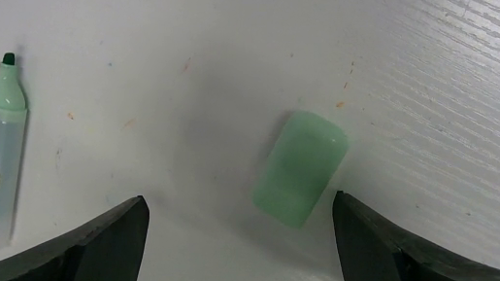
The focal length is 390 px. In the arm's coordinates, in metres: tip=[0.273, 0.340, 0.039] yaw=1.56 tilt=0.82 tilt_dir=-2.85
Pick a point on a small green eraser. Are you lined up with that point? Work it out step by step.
Small green eraser: pixel (308, 152)
Spot straight below the gripper: (251, 196)
Offset right in the picture ~ 0.025 m
Offset up in the picture ~ 0.019 m
Picture right, in the arm's axes = (cos(yaw), sin(yaw)) = (cos(1.56), sin(1.56)) = (0.011, 1.000)
Picture up, in the arm's axes = (-sin(yaw), cos(yaw)) = (-1.000, 0.011)
Move = offset right * picture right + offset up * picture up = 0.025 * (0.011, 1.000) + 0.019 * (-1.000, 0.011) = (-0.019, 0.025) m
Goal = tip + move = (0.273, 0.340) + (-0.019, 0.025) = (0.254, 0.365) m
Length of the move = sqrt((-0.019)**2 + 0.025**2) = 0.031 m
Lined up (within 0.02 m)? 0.031 >= 0.02, so no
